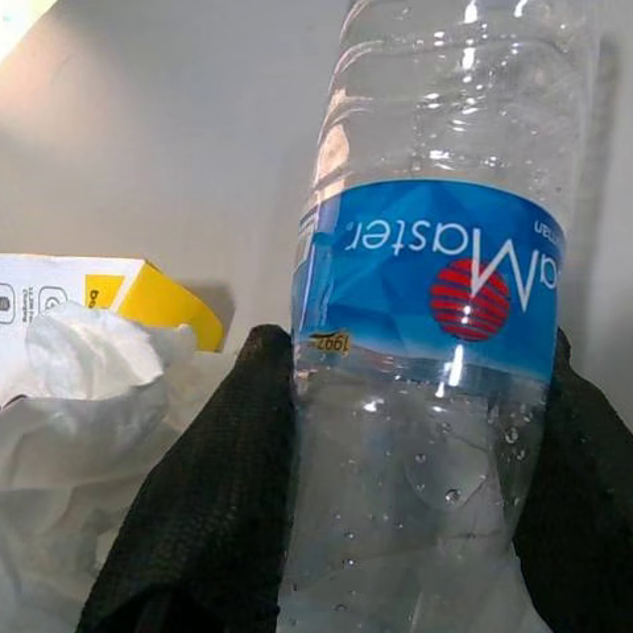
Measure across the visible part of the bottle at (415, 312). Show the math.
Real span ≈ 3.9 cm
Endpoints: (293, 295), (554, 333)
Span in the image = sqrt((554 - 293)^2 + (333 - 295)^2) = 264 px
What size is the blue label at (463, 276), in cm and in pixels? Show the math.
Real span ≈ 4.0 cm
Endpoints: (298, 254), (557, 289)
Span in the image = sqrt((557 - 298)^2 + (289 - 254)^2) = 261 px
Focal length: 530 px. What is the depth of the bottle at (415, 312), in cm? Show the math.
Depth = focal length * real span / span in the image = 530 * 3.9 / 264 = 7.8 cm
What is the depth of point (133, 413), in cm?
9.1
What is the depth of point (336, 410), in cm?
7.3
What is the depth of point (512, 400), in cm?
7.1
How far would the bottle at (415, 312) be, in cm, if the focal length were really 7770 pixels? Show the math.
Depth = focal length * real span / span in the image = 7770 * 3.9 / 264 = 114.8 cm
